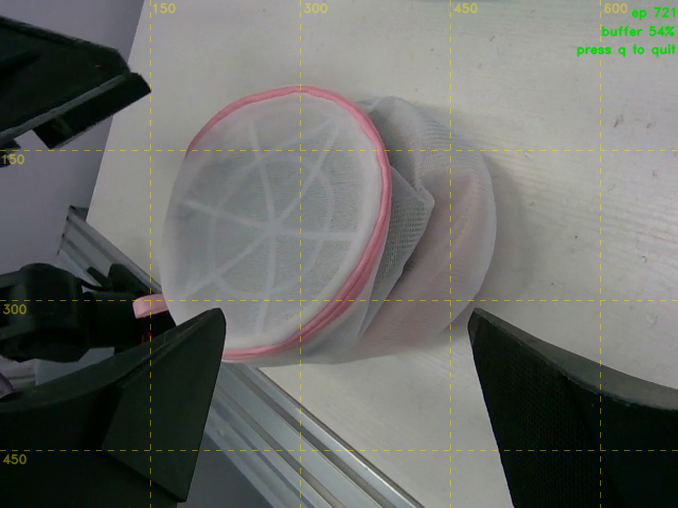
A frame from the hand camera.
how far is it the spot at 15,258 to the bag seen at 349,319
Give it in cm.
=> 67 cm
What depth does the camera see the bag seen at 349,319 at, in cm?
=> 20 cm
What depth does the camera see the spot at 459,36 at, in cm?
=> 29 cm
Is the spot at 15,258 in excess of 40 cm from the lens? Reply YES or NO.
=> YES
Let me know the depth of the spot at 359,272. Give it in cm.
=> 20 cm
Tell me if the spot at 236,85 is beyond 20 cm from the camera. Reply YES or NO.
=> YES
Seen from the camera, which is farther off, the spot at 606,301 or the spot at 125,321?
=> The spot at 125,321
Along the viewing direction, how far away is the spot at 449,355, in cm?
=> 27 cm
